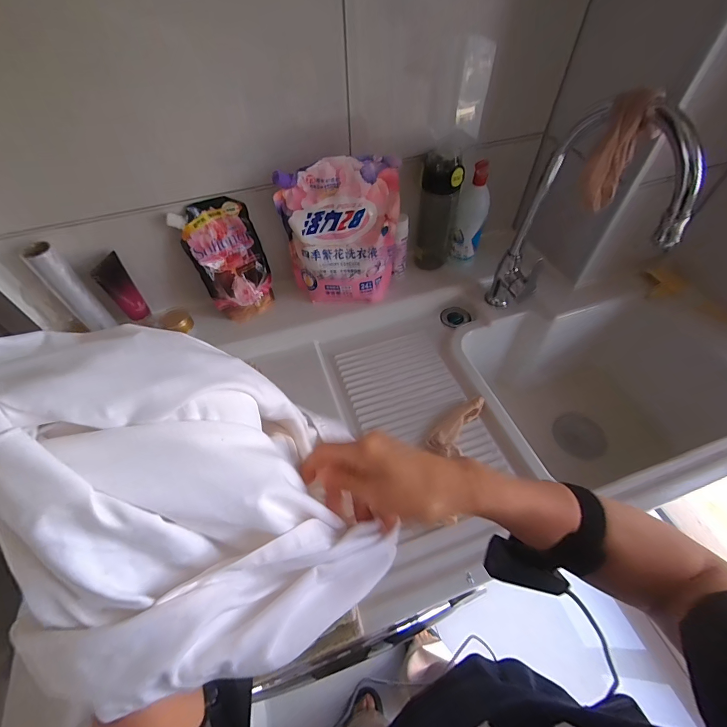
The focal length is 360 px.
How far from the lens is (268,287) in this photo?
2.395 feet

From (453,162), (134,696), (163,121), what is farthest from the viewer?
(163,121)

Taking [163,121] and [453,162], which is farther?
[163,121]

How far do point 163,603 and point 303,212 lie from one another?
0.580 m

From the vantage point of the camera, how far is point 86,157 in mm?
846

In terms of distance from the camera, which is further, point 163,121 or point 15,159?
point 163,121

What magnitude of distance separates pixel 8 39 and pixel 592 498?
1192 millimetres

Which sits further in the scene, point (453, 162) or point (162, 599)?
point (453, 162)

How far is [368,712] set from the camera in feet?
3.280

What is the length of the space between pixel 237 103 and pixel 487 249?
0.734 meters

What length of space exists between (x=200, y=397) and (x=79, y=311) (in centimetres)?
57.9

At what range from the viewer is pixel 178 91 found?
33.75 inches

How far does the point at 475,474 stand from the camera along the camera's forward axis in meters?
0.278

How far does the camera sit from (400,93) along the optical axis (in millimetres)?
805

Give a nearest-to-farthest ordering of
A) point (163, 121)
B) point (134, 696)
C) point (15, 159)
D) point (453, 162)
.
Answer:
point (134, 696), point (453, 162), point (15, 159), point (163, 121)

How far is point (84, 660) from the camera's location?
0.196 metres

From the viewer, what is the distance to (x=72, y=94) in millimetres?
783

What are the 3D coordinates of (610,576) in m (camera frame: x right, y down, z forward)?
(0.196, 0.169, 0.289)

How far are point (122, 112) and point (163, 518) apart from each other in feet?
3.374

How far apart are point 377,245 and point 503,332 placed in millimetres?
307

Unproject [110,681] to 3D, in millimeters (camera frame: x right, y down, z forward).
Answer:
(-136, 171, 195)

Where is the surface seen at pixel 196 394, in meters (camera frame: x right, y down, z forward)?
(-0.103, 0.019, 0.223)

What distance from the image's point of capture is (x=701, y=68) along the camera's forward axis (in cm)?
47.3
